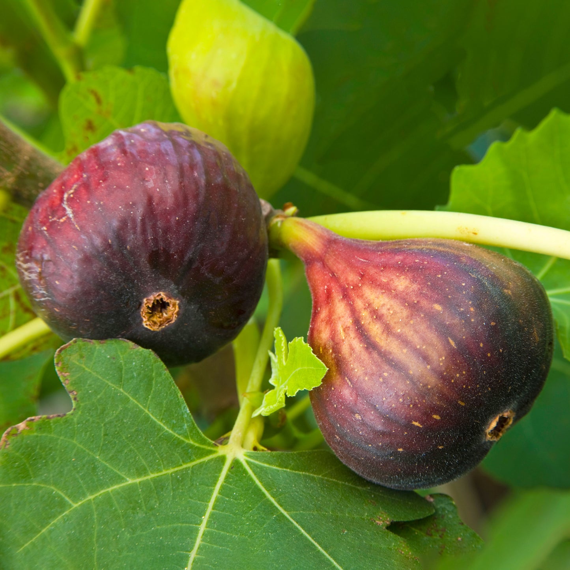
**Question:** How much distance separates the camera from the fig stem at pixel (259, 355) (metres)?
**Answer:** 0.21 metres

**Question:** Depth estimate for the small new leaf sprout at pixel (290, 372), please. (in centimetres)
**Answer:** 18 centimetres

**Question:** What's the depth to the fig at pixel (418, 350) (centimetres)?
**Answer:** 17 centimetres

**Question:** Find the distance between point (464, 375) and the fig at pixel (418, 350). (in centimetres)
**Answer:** 1 centimetre

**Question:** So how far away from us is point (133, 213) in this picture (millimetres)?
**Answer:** 177 millimetres

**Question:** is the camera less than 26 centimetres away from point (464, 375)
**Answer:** Yep

